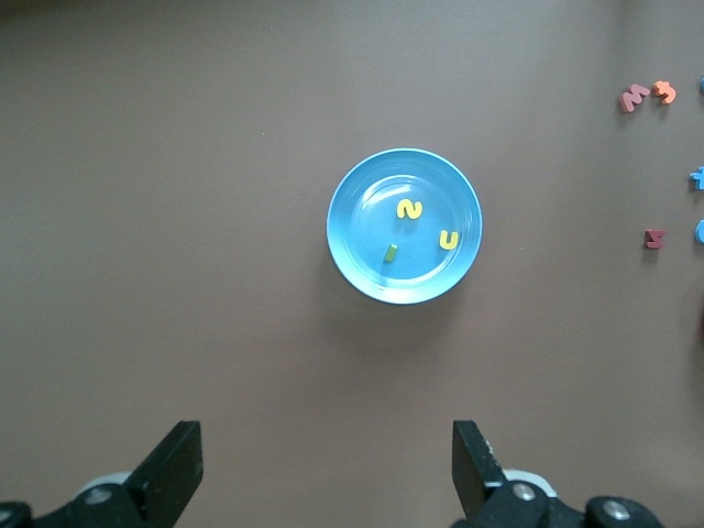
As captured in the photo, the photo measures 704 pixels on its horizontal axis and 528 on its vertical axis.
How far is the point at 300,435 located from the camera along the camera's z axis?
0.595 meters

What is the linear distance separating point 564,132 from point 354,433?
1.625ft

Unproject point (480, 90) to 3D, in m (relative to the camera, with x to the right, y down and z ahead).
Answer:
(0.161, -0.230, 0.548)

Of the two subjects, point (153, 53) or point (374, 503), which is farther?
point (374, 503)

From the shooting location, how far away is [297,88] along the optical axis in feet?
1.792

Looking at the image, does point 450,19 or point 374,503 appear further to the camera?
point 374,503

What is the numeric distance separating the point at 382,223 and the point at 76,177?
0.407 m

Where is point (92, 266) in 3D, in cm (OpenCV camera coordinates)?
(-35.3, -0.3, 56.8)

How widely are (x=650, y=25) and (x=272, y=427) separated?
72.7 cm

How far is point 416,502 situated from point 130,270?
0.514 m

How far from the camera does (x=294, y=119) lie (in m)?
0.550

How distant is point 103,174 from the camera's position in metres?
0.555

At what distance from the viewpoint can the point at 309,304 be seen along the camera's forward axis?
57.6cm

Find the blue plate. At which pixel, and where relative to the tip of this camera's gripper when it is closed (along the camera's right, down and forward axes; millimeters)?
(352, 197), offset (7, -154, 382)

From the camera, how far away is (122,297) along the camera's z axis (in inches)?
22.56

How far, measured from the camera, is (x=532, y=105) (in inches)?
21.67

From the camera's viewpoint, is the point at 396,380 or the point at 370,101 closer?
the point at 370,101

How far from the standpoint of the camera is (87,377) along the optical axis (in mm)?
585
